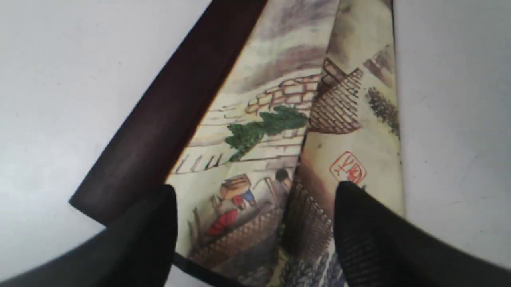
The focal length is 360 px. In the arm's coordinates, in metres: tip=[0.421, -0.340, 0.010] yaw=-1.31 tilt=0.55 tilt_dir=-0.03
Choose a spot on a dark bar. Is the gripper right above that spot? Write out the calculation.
Dark bar: pixel (132, 168)
Where the gripper would land: (252, 208)
Error right in the picture ≈ -0.046 m
Error up in the picture ≈ 0.015 m
Picture right, in the arm's axes = (cos(yaw), sin(yaw)) = (cos(-1.31), sin(-1.31)) = (0.258, -0.966)
Picture up, in the arm's axes = (-sin(yaw), cos(yaw)) = (0.966, 0.258)
Move = error right × picture right + error up × picture up = -0.046 × (0.258, -0.966) + 0.015 × (0.966, 0.258) = (0.003, 0.048) m
Target = tip + move = (0.421, -0.340) + (0.003, 0.048) = (0.424, -0.292) m
Distance to move = √(0.003² + 0.048²) = 0.048 m
Lined up (within 0.02 m)? 0.048 ≥ 0.02, so no
